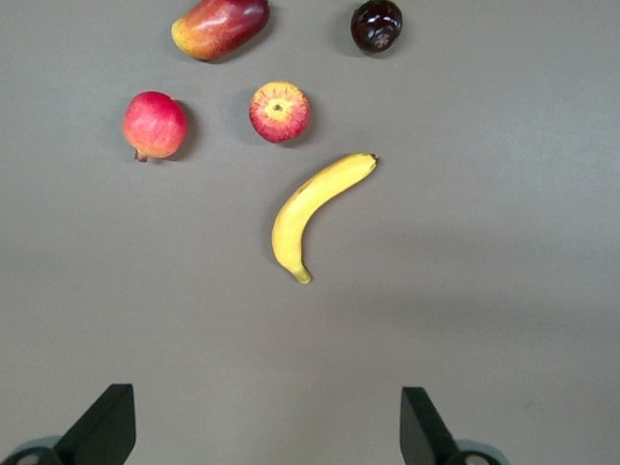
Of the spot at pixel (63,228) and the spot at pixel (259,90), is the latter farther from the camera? no
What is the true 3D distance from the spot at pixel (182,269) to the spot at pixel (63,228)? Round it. 0.18 m
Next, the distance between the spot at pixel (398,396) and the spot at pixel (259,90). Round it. 0.46 m
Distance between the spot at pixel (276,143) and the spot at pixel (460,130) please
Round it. 0.24 m
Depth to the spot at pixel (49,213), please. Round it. 0.62 m
